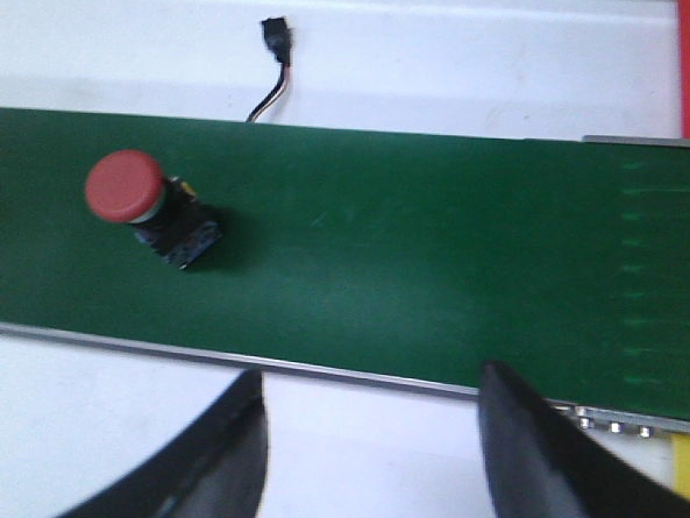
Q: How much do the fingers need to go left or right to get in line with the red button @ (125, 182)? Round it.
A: 12 centimetres left
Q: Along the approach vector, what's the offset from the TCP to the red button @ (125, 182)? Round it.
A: 18 centimetres
